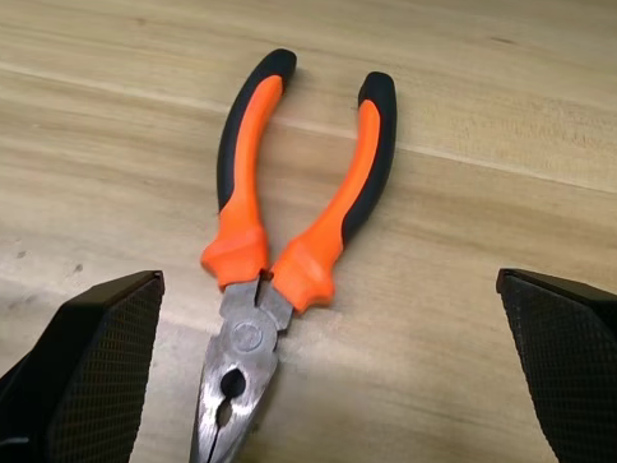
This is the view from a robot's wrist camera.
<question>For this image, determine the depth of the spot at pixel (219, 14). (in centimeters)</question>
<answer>It's 20.9 centimeters away.</answer>
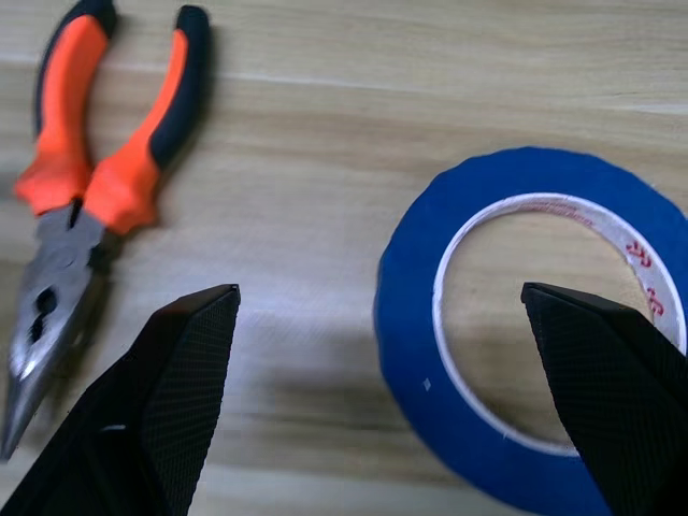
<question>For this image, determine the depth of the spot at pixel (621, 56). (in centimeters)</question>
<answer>It's 17.8 centimeters away.</answer>
